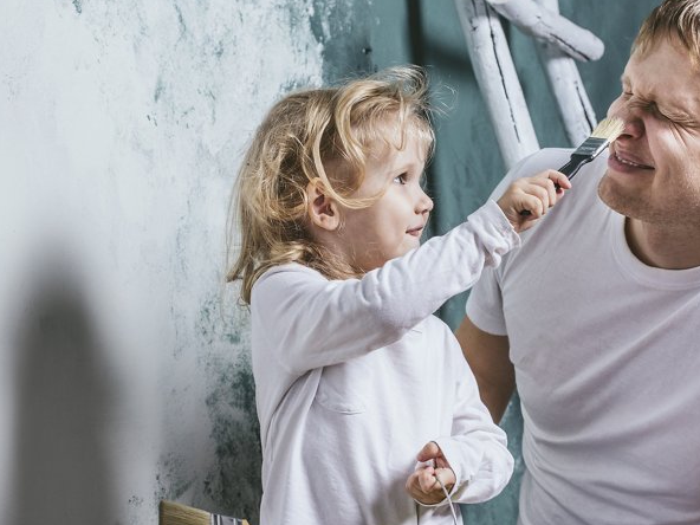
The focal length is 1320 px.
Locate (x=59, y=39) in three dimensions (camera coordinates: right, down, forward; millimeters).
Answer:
(-311, -238, 1427)

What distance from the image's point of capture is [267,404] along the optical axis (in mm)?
1489

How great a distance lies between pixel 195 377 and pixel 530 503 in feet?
1.75

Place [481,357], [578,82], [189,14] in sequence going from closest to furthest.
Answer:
[189,14]
[481,357]
[578,82]

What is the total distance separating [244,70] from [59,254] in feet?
1.40

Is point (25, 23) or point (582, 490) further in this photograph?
point (582, 490)

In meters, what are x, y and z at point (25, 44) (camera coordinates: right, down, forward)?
(-0.34, -0.23, 1.39)

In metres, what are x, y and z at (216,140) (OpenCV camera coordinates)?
(-0.17, -0.15, 1.67)

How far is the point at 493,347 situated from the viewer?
199 centimetres

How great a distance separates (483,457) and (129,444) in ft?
1.33

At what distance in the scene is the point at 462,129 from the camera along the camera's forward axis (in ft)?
7.53

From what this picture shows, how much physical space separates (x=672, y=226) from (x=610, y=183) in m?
0.11

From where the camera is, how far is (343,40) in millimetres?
1961

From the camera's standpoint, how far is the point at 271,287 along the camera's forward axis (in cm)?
145

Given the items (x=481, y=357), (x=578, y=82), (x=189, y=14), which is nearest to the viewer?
(x=189, y=14)

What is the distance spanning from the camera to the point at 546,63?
7.89ft

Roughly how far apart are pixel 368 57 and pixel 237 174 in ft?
1.38

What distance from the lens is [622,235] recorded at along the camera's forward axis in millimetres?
1753

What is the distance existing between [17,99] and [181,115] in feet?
0.90

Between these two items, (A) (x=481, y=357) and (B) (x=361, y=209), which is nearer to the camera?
(B) (x=361, y=209)

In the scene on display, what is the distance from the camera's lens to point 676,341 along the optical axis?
5.46ft

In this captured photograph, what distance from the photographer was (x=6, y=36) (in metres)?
1.36

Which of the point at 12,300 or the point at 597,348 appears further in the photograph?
the point at 597,348
